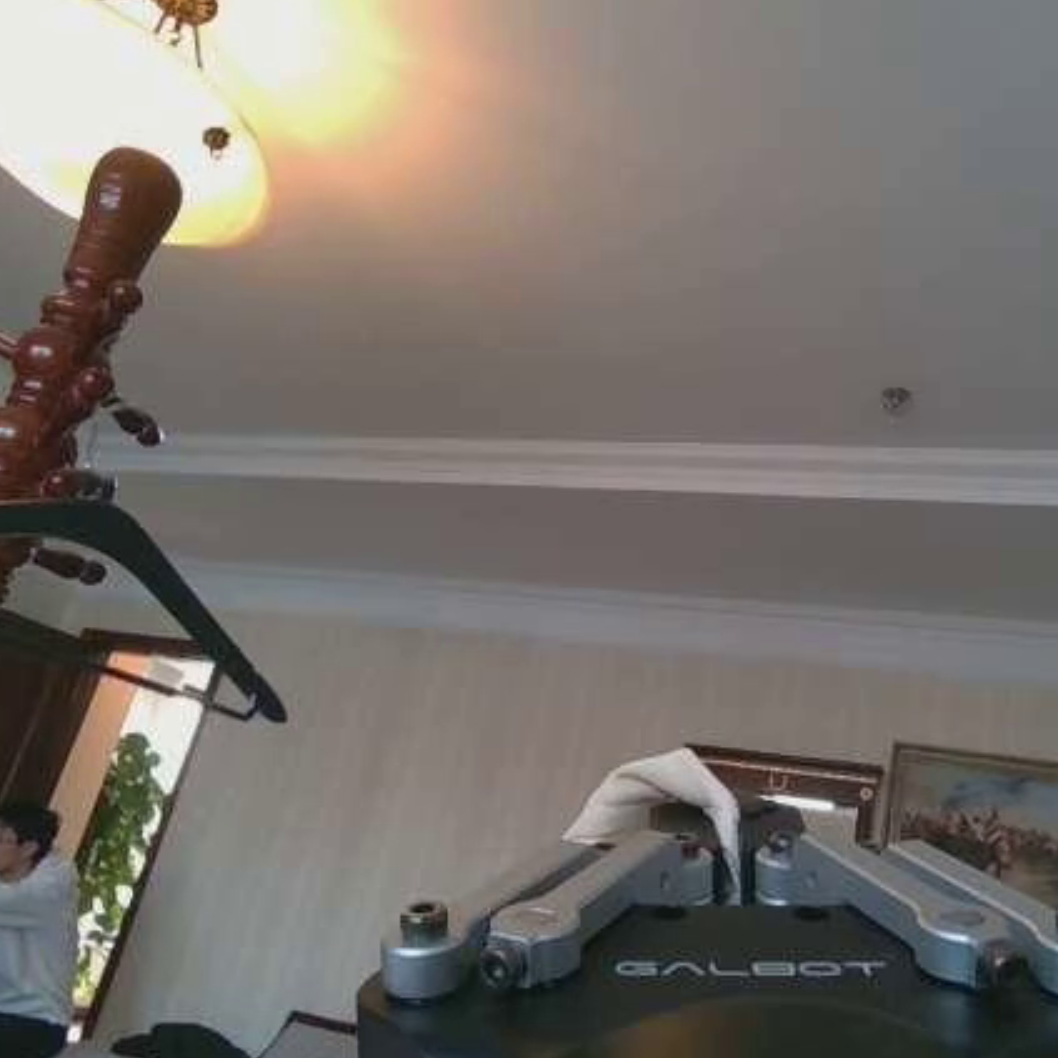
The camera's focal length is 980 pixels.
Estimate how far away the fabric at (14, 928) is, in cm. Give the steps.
Physical size ≈ 49.2 cm
Edges: (5, 880), (33, 1017)
Size in pixels = sqrt((33 - 5)^2 + (1017 - 880)^2) = 140 px
Depth = focal length * physical size / size in pixels = 980 * 49.2 / 140 = 344.4 cm
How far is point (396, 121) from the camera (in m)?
2.080
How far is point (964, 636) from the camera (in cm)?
375.8
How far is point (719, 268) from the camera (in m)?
2.329
